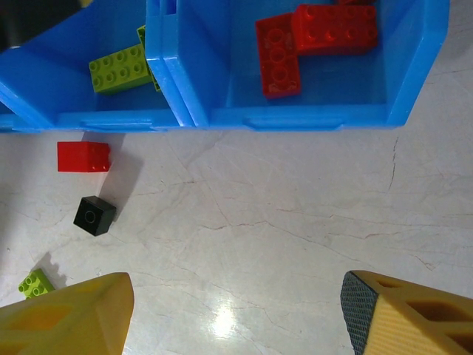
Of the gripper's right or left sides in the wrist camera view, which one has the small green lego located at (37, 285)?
left
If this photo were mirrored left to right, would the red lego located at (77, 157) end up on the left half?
no
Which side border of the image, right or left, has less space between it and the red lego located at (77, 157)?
left
